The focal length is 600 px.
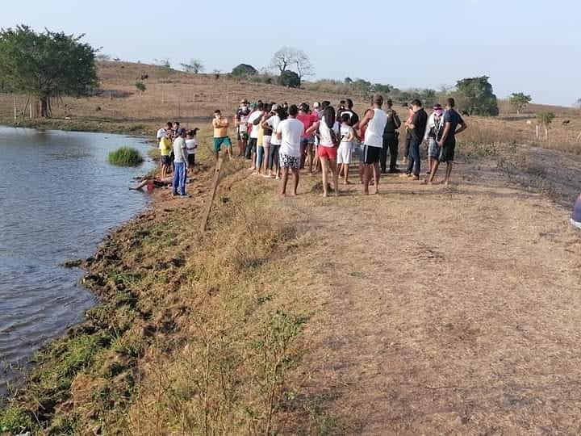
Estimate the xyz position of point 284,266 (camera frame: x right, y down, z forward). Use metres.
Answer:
(-0.08, 0.61, 7.62)

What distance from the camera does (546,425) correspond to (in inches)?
159

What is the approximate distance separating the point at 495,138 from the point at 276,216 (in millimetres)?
16614

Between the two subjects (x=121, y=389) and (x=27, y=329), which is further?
(x=27, y=329)

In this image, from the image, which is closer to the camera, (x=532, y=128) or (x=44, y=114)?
(x=532, y=128)

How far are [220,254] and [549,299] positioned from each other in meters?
4.43

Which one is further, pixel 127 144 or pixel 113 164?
pixel 127 144

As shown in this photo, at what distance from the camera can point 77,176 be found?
20.8 m

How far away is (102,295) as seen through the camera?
8.91 m

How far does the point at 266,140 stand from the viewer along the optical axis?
13633 mm

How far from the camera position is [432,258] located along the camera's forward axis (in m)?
7.65

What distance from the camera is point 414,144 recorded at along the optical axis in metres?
12.3

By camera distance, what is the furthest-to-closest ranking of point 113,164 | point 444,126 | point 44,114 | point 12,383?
point 44,114, point 113,164, point 444,126, point 12,383

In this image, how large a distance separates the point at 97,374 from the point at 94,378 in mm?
75

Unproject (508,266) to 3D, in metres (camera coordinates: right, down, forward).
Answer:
(2.72, 0.60, 7.48)

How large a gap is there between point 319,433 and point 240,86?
195 feet

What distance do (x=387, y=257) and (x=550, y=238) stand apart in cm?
285

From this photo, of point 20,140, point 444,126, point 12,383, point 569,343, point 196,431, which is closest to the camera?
point 196,431

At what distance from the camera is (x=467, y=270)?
7.24m

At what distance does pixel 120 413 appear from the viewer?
5.17m

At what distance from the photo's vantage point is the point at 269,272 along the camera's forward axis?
7.54m

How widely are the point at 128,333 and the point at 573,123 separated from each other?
42860mm

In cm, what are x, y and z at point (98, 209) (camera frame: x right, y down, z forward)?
(-491, -22, 1534)
